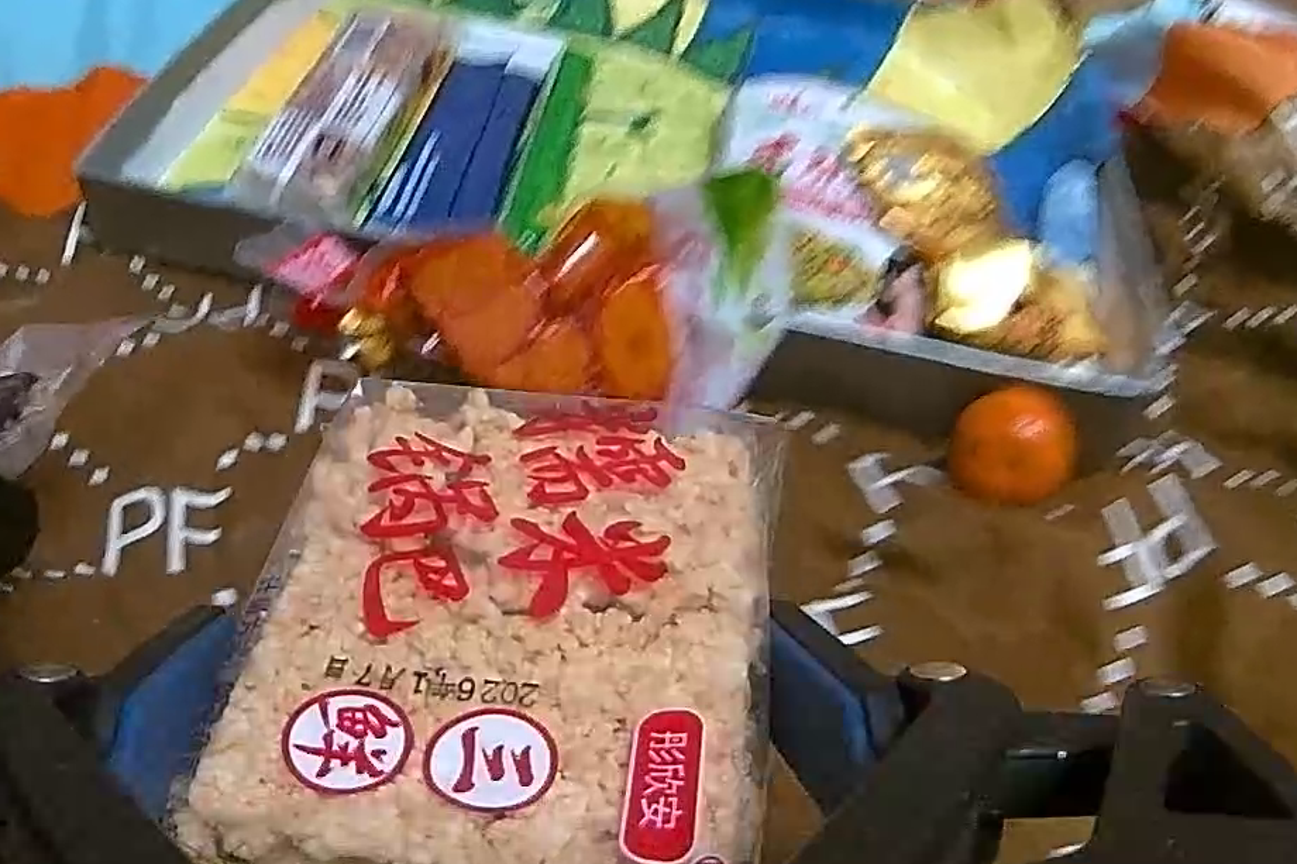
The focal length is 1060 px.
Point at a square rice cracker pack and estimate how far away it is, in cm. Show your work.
Position in the image: (484, 667)
Edge pixels: (245, 633), (763, 673)
Size in the image = √((763 − 245)² + (673 − 633)²) = 520 px
True size ≈ 6.3 cm
Depth = focal length × true size ÷ size in the image = 1060 × 6.3 ÷ 520 = 12.8 cm
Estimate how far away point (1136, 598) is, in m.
0.210
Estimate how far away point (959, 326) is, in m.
0.298
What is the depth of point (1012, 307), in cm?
29.8
